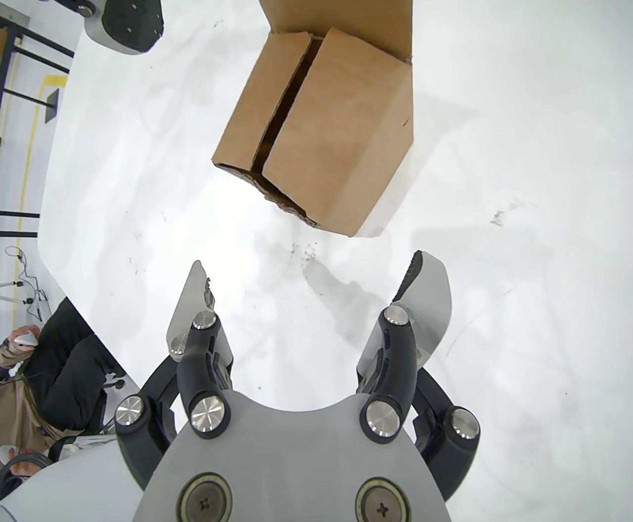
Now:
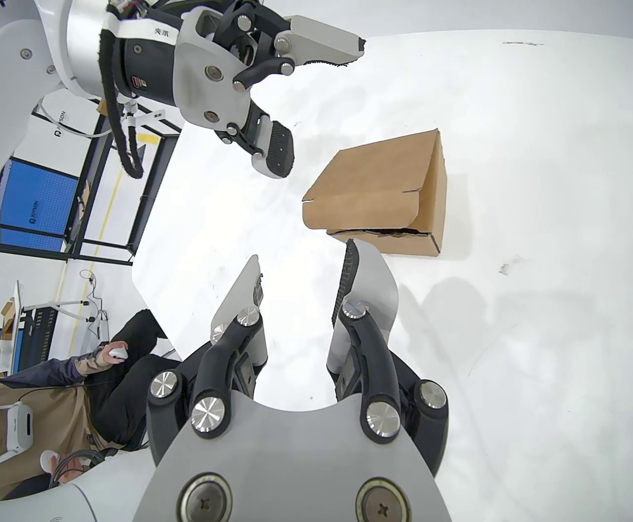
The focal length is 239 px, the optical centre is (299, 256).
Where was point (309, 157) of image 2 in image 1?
[235, 74]
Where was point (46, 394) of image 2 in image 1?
out of view
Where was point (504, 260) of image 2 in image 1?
[498, 206]
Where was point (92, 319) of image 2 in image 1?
[30, 301]
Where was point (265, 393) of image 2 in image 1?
hidden
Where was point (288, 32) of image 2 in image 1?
out of view
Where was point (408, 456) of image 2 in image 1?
on the gripper
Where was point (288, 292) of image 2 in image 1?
[221, 262]
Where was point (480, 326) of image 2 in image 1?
[465, 292]
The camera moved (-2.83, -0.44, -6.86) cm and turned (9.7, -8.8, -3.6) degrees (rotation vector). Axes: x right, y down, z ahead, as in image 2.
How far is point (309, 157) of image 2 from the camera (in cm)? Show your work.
Match in image 1: (235, 74)
Lens distortion: too large to triangulate
Depth by eye ~ 33.7 cm
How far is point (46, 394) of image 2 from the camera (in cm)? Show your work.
Match in image 1: out of view, so can't triangulate
Depth by eye ~ 83.6 cm
